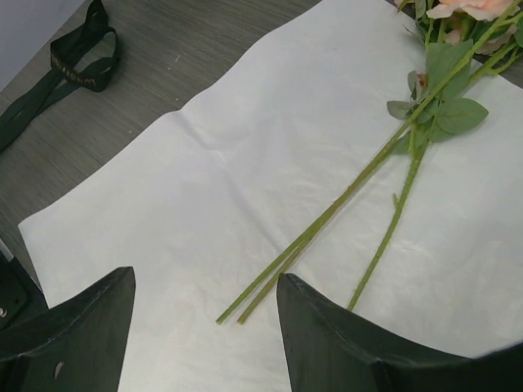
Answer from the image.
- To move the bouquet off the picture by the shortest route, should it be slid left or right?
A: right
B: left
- A
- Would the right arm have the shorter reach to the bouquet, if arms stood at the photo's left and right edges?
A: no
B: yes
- B
